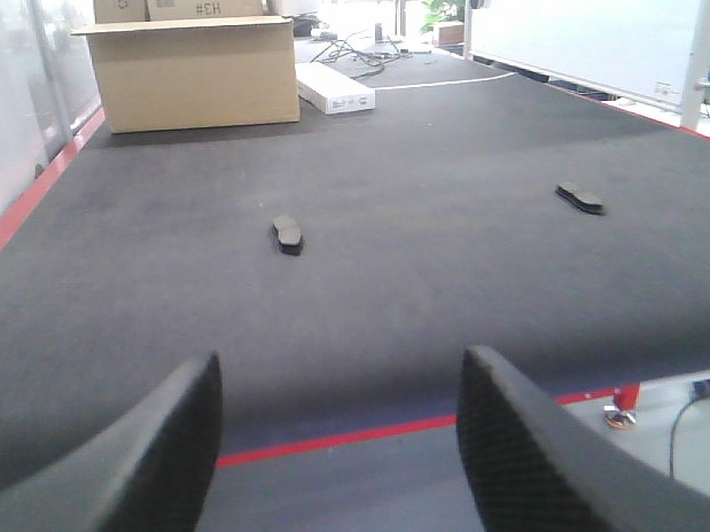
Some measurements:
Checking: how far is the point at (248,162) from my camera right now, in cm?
110.9 centimetres
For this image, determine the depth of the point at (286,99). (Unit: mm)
1352 millimetres
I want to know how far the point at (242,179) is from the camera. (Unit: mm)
1016 millimetres
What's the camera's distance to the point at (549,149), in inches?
43.4 inches
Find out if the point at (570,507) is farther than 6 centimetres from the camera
yep
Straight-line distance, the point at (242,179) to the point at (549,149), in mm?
592 millimetres
